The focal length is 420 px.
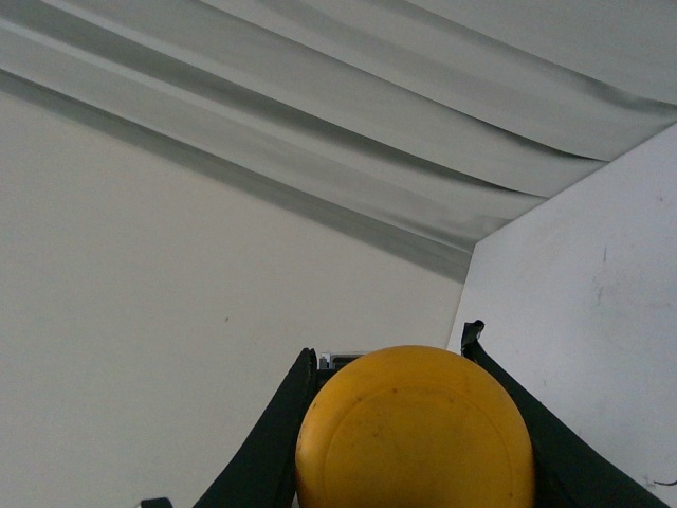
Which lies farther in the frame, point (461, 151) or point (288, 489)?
point (461, 151)

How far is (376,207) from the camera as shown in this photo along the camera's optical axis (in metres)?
0.84

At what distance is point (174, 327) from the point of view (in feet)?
2.48

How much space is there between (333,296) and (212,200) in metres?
0.30

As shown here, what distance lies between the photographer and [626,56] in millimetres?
383

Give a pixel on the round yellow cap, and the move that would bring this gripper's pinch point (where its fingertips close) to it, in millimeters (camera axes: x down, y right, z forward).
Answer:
[415, 433], offset (4, 4, -36)

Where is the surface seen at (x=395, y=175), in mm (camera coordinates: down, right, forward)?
(-137, 91, 689)

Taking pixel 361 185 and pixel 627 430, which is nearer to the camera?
pixel 627 430

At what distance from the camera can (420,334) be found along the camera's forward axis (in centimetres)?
83.6

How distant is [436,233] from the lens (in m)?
0.87

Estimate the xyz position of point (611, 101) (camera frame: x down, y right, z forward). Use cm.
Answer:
(-16.8, 29.0, 44.4)

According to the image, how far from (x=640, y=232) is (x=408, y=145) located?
303mm

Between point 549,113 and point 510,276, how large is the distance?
0.29 metres

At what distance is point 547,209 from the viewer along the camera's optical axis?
0.66 meters

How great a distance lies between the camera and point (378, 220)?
0.87m

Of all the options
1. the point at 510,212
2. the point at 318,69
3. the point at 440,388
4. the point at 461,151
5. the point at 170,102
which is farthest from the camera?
the point at 510,212

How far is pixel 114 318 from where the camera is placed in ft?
2.43

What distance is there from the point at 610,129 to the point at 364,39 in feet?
0.99
